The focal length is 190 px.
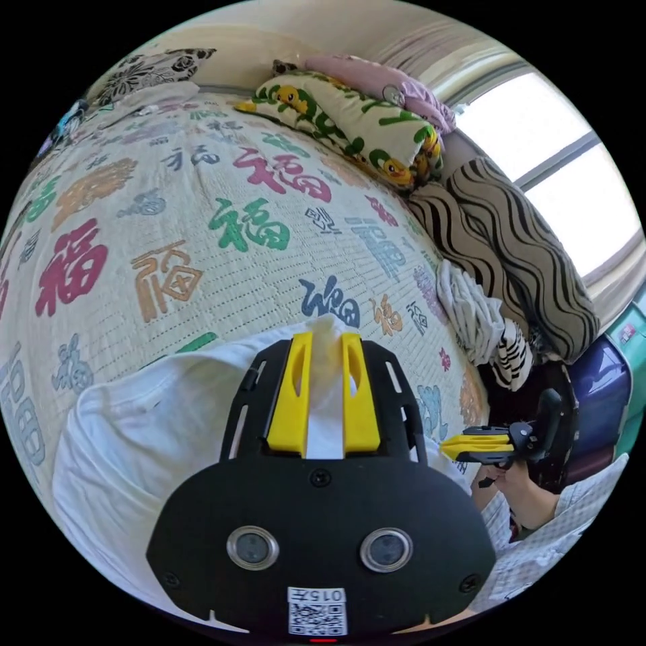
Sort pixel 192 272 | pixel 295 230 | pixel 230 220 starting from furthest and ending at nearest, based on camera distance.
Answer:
pixel 295 230 > pixel 230 220 > pixel 192 272

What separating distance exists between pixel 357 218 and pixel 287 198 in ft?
0.749

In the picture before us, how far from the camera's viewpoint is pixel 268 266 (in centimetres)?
27.9

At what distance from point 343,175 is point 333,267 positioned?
0.583 metres

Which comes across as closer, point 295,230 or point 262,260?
point 262,260

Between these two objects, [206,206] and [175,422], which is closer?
[175,422]

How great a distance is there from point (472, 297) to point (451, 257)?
47.6 cm

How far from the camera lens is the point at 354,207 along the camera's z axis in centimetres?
52.9

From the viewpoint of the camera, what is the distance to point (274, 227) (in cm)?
31.6

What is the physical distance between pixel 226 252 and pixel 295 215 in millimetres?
187

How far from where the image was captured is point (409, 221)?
854 mm

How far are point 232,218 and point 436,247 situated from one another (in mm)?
1113

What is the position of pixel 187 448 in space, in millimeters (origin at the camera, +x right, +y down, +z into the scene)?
(-149, 126, 147)

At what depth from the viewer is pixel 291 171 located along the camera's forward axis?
0.437 meters

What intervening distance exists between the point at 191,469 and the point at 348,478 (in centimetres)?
20.6

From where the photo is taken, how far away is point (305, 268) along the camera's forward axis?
31.6cm

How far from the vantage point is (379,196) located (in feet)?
2.438

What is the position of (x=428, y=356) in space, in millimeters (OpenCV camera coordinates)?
(258, 67, 436)

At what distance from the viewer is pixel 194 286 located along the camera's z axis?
213 mm

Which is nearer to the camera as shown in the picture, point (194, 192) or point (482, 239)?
point (194, 192)

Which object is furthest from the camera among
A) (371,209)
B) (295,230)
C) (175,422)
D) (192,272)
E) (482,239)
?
(482,239)

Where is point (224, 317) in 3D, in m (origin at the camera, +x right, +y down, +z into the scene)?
(-0.129, -0.016, 0.221)

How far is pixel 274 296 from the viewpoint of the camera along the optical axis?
0.266 meters
